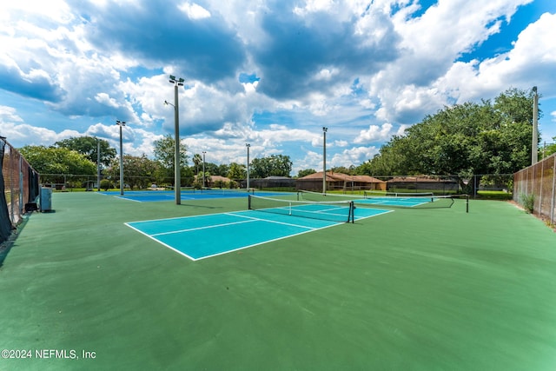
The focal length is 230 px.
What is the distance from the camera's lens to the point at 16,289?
353 centimetres

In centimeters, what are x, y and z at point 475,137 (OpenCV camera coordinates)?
(2209, -534, 2572)

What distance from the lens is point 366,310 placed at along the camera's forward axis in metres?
3.00

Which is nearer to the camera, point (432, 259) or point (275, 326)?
point (275, 326)

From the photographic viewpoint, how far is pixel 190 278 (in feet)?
13.1

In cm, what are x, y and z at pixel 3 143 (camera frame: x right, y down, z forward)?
(-801, -122, 671)

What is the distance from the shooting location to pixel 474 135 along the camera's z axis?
1187 inches

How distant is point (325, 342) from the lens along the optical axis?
7.86 feet

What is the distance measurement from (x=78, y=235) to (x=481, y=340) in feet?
31.5

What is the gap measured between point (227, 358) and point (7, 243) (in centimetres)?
770

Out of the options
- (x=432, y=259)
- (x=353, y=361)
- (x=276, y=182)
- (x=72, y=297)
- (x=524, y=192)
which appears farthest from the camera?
(x=276, y=182)

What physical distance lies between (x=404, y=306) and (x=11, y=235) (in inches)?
405

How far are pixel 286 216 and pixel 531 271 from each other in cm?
818

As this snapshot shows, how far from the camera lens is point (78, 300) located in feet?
10.6

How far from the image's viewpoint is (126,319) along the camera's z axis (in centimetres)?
279

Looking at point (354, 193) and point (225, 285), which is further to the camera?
point (354, 193)

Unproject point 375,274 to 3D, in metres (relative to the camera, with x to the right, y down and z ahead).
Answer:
(1.78, 1.63, 4.18)

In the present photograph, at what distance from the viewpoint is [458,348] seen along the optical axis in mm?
2326

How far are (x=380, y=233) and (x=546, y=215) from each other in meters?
8.98

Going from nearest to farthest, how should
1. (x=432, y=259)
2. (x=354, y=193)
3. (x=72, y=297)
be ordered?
(x=72, y=297)
(x=432, y=259)
(x=354, y=193)

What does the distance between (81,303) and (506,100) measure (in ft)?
163

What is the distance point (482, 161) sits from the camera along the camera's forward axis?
24.4 metres

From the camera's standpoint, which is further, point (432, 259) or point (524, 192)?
point (524, 192)
